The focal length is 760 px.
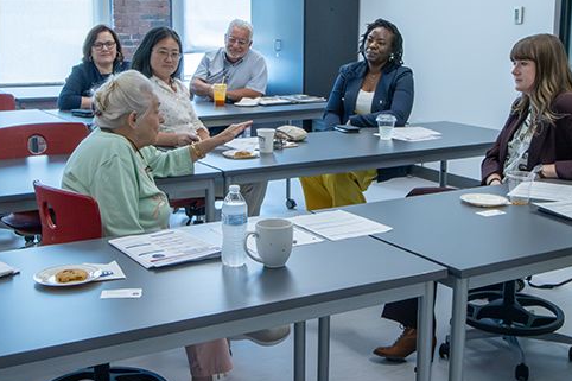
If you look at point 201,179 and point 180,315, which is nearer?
point 180,315

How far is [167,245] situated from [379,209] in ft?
2.70

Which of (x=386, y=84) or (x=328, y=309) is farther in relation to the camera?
(x=386, y=84)

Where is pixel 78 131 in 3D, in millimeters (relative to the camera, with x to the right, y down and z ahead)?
(-1013, -292, 3727)

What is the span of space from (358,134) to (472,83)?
2367 mm

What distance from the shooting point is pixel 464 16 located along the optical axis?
20.6 ft

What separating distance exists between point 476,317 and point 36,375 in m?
2.24

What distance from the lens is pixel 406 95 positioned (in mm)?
4553

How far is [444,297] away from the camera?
4046 mm

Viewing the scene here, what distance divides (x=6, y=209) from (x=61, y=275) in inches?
42.5

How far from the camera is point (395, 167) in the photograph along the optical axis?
4178 mm

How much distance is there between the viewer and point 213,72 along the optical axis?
5.90 meters

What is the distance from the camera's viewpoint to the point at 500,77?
6.01 m

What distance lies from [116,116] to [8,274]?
2.53 ft

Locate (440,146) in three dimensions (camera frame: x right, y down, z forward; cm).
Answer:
(81, -23, 395)

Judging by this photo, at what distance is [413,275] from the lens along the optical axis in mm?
1981

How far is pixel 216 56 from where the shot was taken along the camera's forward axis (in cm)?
593

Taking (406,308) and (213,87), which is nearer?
(406,308)

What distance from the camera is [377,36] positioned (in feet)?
14.9

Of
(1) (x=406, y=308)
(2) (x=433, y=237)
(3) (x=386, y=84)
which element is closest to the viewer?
(2) (x=433, y=237)

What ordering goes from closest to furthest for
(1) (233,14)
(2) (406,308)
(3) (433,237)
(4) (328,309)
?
(4) (328,309)
(3) (433,237)
(2) (406,308)
(1) (233,14)

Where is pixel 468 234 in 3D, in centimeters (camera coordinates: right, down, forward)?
(57, 14, 240)

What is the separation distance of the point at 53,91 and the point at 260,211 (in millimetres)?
2553
